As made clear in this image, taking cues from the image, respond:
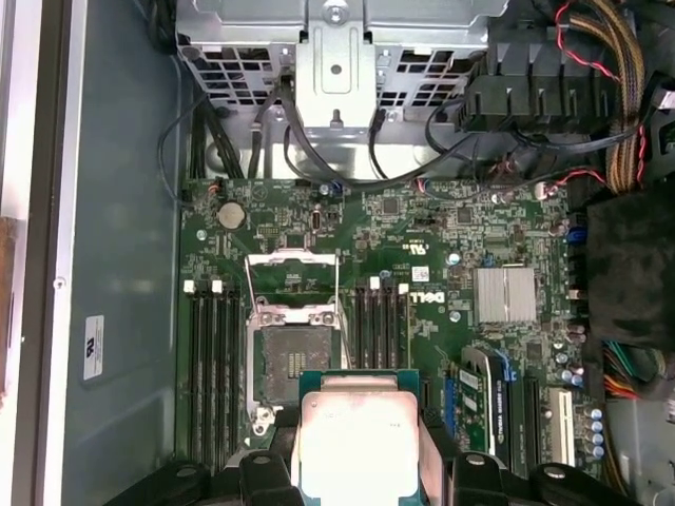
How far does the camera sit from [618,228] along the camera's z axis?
271mm

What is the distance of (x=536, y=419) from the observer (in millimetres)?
307

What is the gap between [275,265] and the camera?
1.054ft

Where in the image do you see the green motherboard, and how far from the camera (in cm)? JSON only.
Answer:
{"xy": [422, 244], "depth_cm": 32.6}

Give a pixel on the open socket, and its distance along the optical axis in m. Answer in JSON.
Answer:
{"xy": [290, 364], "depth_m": 0.313}

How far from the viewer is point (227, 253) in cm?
32.1

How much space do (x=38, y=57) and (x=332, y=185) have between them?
0.187 m

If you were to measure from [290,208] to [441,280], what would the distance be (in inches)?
5.10

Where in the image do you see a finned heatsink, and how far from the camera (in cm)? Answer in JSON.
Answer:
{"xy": [505, 295], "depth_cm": 31.5}

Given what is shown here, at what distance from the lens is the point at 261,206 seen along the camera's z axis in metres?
0.325

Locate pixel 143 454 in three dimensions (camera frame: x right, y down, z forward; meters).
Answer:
(-0.123, 0.127, 0.267)

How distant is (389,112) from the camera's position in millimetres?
346

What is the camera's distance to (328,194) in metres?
0.327

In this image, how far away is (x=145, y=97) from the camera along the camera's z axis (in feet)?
0.859

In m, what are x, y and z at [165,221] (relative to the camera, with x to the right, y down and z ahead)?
(-0.122, -0.025, 0.298)

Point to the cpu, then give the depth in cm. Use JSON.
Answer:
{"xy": [359, 442], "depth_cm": 14.7}

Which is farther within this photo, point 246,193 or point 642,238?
point 246,193

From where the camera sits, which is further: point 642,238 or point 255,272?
point 255,272

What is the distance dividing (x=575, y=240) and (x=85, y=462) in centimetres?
34.9

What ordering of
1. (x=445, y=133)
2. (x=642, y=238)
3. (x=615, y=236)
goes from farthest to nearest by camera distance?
(x=445, y=133) → (x=615, y=236) → (x=642, y=238)

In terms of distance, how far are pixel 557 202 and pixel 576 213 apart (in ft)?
0.056
